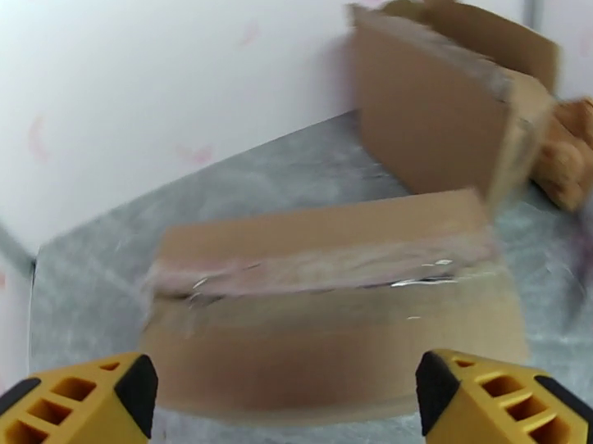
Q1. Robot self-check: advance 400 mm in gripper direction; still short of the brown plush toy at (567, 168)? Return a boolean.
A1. false

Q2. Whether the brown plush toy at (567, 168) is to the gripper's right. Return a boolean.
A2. true

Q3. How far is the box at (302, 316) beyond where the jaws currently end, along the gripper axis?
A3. 7.8 cm

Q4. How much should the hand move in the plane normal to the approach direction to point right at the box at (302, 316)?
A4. right by 0.5 cm / down by 5.8 cm

